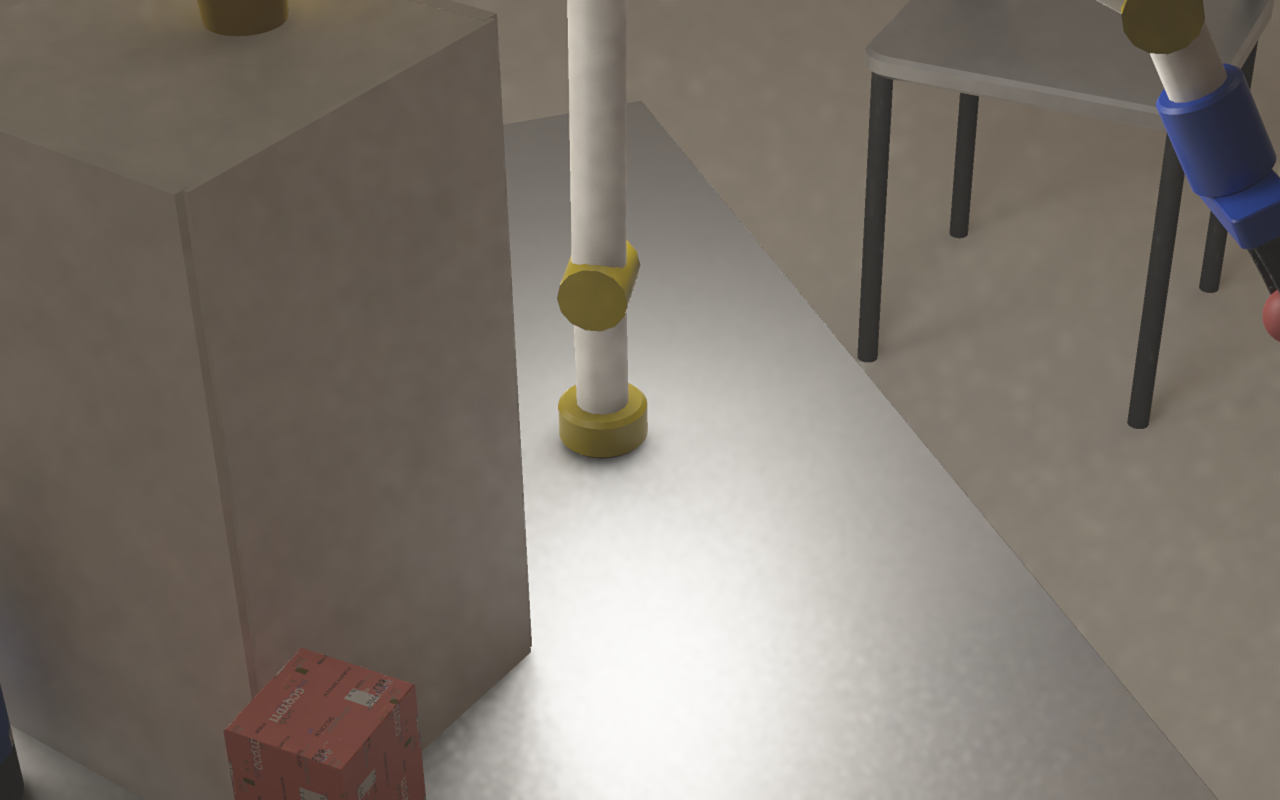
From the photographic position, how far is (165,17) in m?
1.258

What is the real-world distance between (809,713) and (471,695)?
0.760 ft

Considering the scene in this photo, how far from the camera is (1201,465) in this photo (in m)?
2.738

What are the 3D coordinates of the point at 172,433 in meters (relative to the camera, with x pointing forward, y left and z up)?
(1.178, 0.257, -0.018)

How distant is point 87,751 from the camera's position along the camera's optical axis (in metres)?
1.416

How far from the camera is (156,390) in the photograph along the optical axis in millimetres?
1167

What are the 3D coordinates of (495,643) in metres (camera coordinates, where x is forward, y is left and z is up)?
(1.473, 0.099, -0.167)

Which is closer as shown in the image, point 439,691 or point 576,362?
point 439,691

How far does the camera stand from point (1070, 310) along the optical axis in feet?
10.021

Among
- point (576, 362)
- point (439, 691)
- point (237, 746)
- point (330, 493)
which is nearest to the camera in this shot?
point (237, 746)

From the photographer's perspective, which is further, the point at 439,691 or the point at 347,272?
the point at 439,691

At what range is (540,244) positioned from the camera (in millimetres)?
2000

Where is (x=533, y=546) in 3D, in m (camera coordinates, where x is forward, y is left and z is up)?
(1.620, 0.081, -0.111)

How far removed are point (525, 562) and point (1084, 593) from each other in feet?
4.006

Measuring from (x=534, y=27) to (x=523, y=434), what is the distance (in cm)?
226.2

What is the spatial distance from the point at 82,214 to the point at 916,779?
0.651 m

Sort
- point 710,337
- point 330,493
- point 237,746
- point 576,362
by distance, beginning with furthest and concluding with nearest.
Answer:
point 710,337
point 576,362
point 330,493
point 237,746

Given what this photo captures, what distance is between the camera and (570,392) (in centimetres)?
173.0

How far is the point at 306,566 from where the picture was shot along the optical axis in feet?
4.140

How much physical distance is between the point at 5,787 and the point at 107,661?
12.3cm

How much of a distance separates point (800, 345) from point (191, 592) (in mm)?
740

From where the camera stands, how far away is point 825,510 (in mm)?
1652
